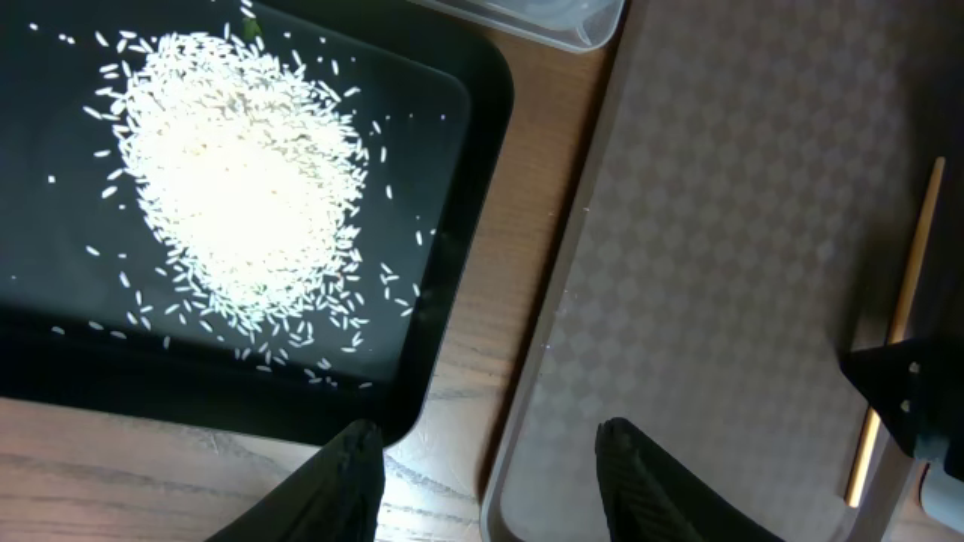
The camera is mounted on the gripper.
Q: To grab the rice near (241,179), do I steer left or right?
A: left
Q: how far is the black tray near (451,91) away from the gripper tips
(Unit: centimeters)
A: 18.4 centimeters
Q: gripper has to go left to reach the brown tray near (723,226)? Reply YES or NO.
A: NO
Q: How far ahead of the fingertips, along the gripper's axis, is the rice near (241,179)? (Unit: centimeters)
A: 14.5 centimeters
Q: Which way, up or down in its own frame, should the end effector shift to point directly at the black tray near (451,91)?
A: up
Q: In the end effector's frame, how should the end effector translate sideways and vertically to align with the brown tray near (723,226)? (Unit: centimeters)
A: 13.8 centimeters to the right; 2.8 centimeters down
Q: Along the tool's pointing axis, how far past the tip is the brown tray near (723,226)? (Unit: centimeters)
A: 19.4 centimeters
